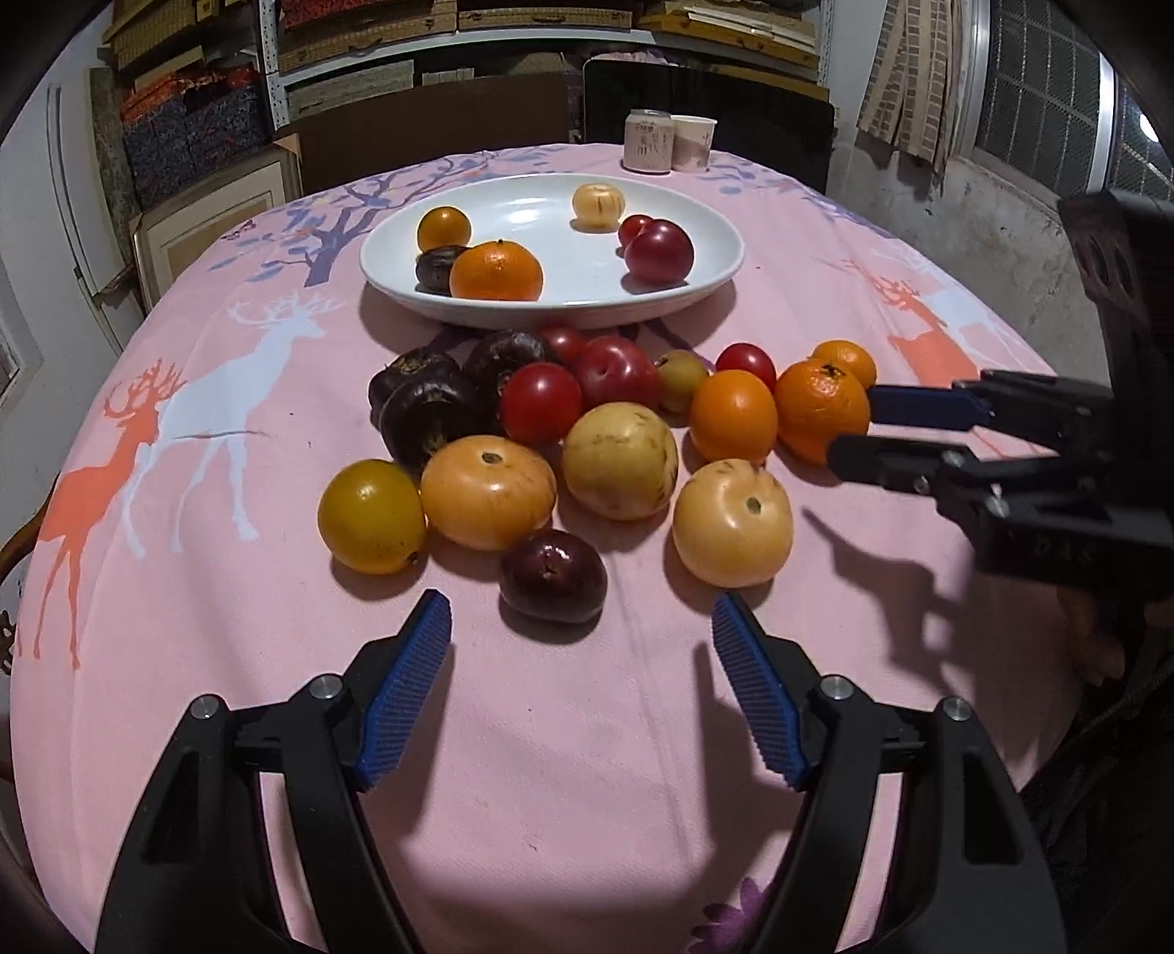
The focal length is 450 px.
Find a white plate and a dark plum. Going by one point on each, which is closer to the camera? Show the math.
White plate: at (705, 221), depth ≈ 29.2 cm
Dark plum: at (552, 577), depth ≈ 12.1 cm
Depths: 12.1 < 29.2
Answer: dark plum
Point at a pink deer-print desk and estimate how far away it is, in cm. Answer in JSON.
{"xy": [221, 661], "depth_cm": 11.4}
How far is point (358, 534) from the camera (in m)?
0.125
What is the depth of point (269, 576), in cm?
13.8
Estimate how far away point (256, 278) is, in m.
0.307
